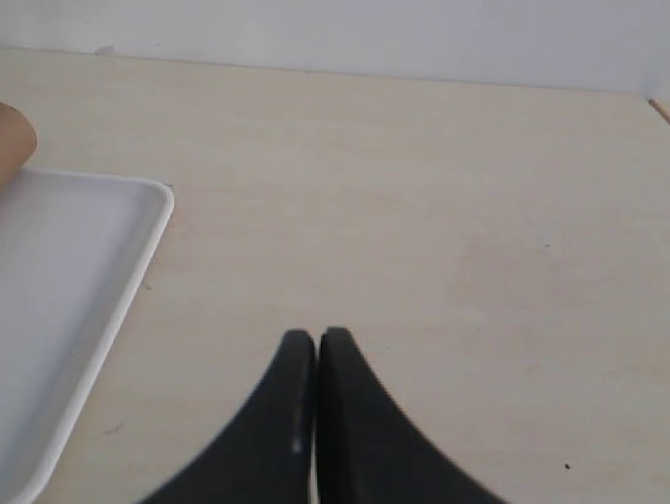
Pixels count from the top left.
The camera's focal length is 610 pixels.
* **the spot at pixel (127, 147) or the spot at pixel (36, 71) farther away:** The spot at pixel (36, 71).
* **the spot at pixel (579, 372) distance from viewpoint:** 358 millimeters.
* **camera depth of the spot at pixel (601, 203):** 499 millimeters.
